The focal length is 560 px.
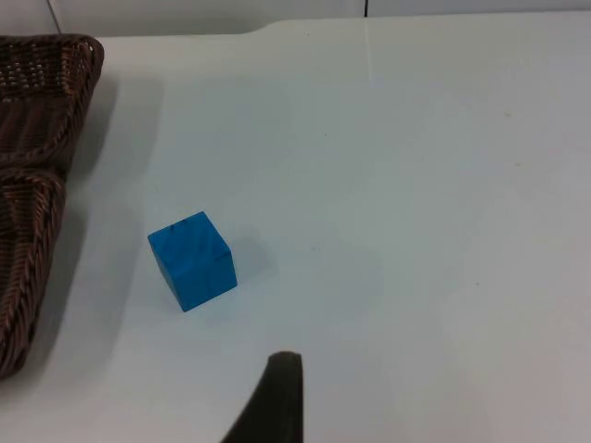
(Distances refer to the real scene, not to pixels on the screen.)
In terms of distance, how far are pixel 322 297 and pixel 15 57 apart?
1.361ft

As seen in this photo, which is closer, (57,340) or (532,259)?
(57,340)

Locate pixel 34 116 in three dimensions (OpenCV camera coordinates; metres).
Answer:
(-0.270, -0.109, 0.594)

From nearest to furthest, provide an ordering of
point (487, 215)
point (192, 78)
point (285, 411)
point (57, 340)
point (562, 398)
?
1. point (285, 411)
2. point (562, 398)
3. point (57, 340)
4. point (487, 215)
5. point (192, 78)

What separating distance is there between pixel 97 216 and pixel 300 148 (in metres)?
0.205

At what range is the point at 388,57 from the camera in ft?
2.200

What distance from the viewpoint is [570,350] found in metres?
0.418

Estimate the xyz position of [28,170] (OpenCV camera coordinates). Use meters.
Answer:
(-0.218, -0.041, 0.467)

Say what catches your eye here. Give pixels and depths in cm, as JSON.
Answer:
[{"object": "blue cube", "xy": [194, 261], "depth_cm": 42.2}]

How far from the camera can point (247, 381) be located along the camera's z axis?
0.411m

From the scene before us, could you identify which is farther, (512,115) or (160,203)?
(512,115)

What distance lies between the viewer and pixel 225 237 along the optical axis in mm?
500

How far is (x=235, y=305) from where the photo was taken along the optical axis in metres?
0.454

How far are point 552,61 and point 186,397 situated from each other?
54.2 centimetres

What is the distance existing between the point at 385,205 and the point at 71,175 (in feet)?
1.001

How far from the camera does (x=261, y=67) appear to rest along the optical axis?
26.23 inches

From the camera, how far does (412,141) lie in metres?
0.574

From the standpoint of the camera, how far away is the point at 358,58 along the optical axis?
0.671 metres
